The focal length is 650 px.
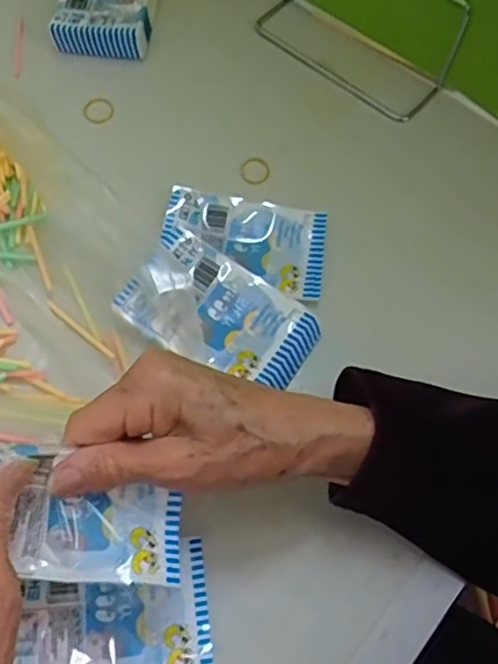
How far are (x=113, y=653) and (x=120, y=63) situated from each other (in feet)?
1.316

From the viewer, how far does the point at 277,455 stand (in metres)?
0.279

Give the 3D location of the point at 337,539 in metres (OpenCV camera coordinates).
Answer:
(0.048, 0.112, 0.359)

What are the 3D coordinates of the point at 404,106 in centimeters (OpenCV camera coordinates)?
(11.3, -16.5, 47.8)

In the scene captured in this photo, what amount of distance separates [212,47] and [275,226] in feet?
0.539

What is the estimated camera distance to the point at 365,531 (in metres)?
0.361

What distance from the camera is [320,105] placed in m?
0.483

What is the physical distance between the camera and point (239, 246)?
0.430m

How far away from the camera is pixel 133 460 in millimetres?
276

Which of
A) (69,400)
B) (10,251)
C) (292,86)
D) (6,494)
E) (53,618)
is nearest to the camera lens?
(6,494)

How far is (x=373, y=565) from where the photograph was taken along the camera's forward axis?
1.168ft

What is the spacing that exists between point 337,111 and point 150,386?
29.9 cm

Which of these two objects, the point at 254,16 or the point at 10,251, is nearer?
the point at 10,251

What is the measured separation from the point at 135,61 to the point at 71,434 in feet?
1.063

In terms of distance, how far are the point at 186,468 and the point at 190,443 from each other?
1.0cm

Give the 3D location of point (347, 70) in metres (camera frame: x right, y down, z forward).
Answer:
(0.074, -0.197, 0.489)

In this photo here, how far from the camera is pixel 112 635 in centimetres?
32.2

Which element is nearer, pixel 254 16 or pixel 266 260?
pixel 266 260

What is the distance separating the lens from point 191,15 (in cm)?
48.8

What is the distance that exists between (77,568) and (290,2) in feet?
1.514

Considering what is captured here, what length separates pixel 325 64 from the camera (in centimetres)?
49.9

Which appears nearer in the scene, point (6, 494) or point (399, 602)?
point (6, 494)

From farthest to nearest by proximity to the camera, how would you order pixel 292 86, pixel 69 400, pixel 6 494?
pixel 292 86 → pixel 69 400 → pixel 6 494
